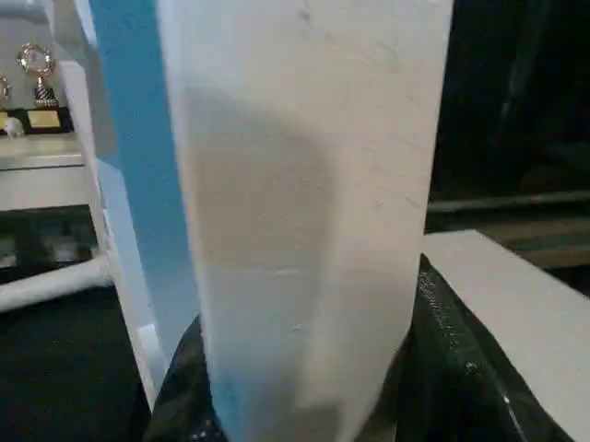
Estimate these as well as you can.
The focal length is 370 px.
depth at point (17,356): 45.1 cm.
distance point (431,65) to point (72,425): 44.8 cm.
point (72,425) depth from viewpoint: 35.8 cm.
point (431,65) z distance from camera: 5.9 cm.
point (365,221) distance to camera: 6.6 cm.
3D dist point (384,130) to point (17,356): 56.3 cm.
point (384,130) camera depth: 6.1 cm.
